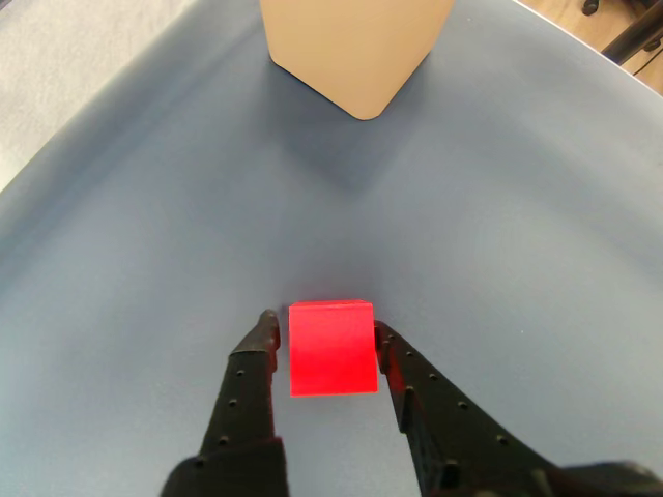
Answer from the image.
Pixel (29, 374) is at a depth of 139 mm.
